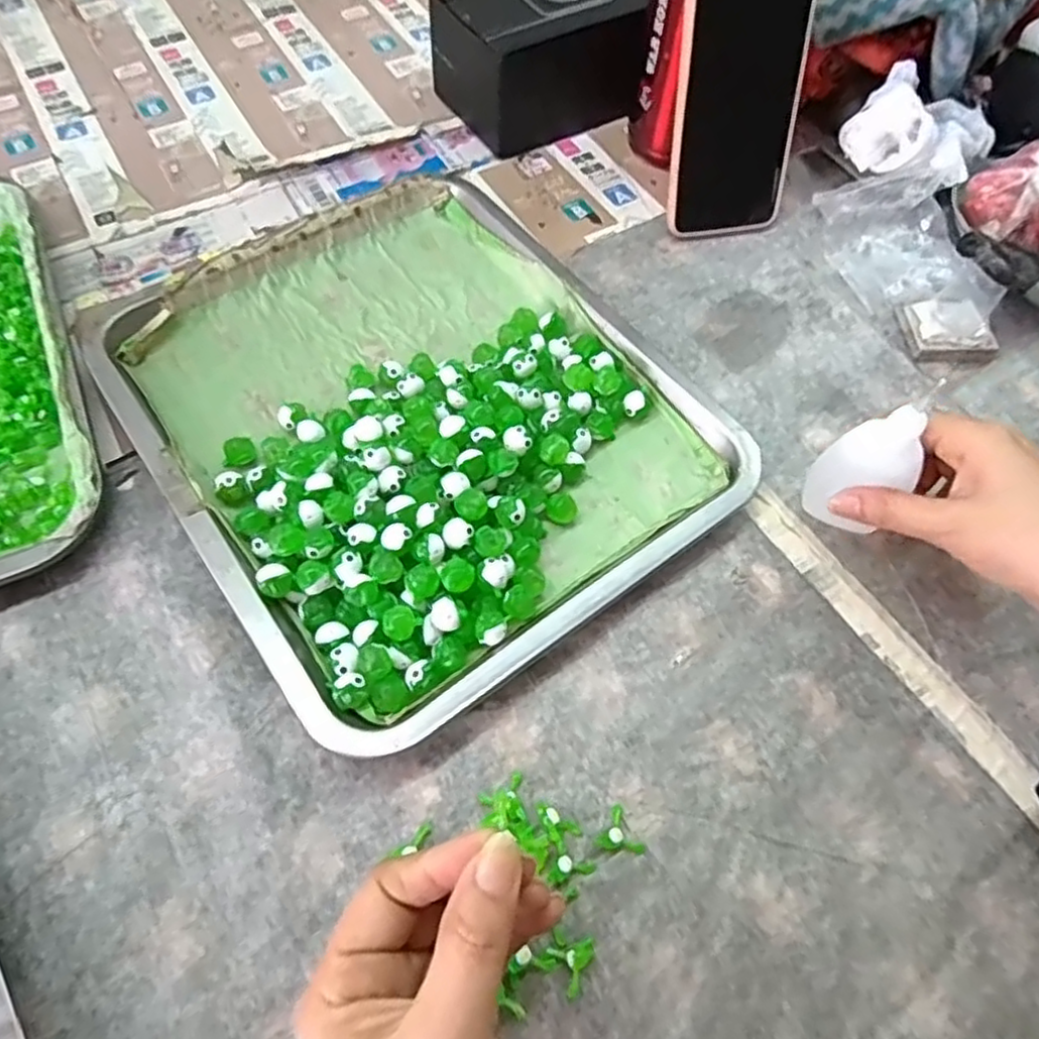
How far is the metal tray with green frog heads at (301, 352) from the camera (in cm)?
38.0
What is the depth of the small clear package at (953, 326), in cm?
43.3
